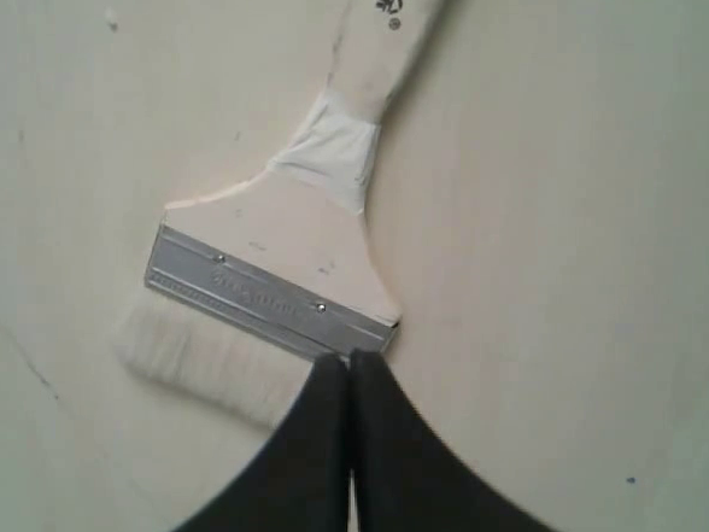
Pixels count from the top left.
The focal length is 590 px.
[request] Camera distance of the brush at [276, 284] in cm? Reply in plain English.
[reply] The brush at [276, 284] appears at a camera distance of 21.5 cm.
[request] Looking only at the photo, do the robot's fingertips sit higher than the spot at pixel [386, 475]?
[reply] Yes.
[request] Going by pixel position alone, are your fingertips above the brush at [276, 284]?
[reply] No.
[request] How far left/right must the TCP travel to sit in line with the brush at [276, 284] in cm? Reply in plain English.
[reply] To line the gripper up with the brush at [276, 284], it needs to move 2.5 cm left.
